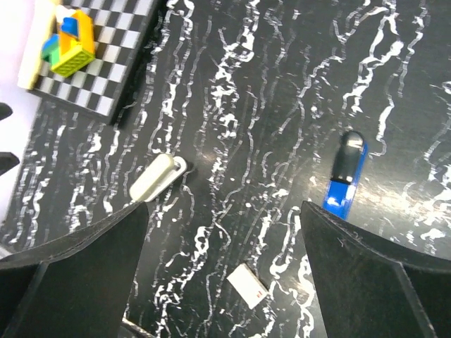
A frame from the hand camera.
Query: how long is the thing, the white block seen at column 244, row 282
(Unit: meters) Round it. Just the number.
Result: 0.05
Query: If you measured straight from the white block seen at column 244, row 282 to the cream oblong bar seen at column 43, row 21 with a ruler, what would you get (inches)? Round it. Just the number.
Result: 28
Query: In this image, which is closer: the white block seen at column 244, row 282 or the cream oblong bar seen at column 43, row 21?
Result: white block
